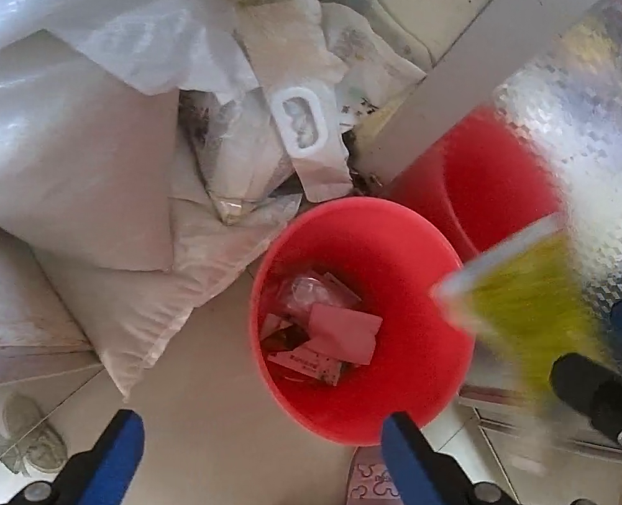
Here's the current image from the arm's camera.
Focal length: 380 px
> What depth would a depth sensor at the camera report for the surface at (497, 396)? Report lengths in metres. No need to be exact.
0.43 m
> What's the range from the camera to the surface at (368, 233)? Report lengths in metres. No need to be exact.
0.39 m
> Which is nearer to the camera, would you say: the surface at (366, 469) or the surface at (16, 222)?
the surface at (16, 222)
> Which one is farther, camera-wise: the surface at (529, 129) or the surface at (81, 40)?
the surface at (529, 129)
